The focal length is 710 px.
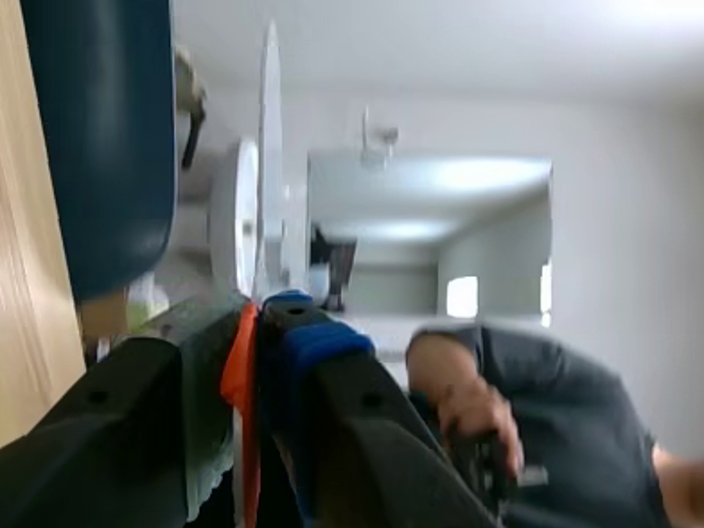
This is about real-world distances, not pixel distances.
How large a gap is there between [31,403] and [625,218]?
8.135 ft

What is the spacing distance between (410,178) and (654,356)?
43.69 inches

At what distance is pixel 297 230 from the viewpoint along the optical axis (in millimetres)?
2602

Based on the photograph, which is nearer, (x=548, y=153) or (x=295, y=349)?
(x=295, y=349)

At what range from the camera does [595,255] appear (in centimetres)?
259.3

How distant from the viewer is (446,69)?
239.1 centimetres

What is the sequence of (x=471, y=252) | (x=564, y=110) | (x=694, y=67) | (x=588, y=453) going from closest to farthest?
(x=588, y=453) → (x=694, y=67) → (x=564, y=110) → (x=471, y=252)

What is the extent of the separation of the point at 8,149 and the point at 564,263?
2388 millimetres

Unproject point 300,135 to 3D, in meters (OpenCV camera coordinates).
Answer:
(-0.190, -0.469, 2.609)

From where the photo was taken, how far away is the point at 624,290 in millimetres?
2585

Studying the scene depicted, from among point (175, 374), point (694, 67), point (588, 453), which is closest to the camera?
point (175, 374)

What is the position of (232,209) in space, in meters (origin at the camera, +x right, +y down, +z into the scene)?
(-0.385, -0.174, 2.266)

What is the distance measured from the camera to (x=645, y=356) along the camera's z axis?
2.568 metres

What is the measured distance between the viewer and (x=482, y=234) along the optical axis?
314.0 cm

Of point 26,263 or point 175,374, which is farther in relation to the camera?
point 26,263

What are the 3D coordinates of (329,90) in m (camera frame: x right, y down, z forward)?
(-0.085, -0.632, 2.610)

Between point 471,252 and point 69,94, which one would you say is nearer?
point 69,94

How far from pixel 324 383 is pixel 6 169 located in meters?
0.380

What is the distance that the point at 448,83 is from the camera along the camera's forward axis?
2.502m

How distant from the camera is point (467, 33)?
7.045ft

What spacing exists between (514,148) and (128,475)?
264.3 centimetres

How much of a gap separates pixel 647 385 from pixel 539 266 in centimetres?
57.4

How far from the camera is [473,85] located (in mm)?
2512
